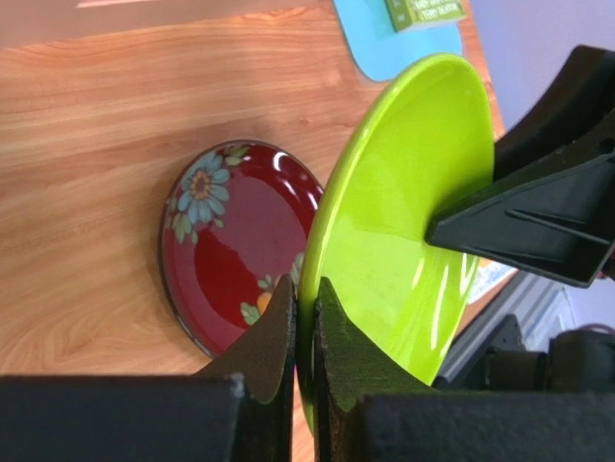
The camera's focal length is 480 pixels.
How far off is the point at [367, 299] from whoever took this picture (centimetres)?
18.6
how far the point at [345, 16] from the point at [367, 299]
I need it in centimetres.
36.1
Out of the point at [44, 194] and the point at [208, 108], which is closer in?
point at [44, 194]
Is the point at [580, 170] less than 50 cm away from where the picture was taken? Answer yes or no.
yes
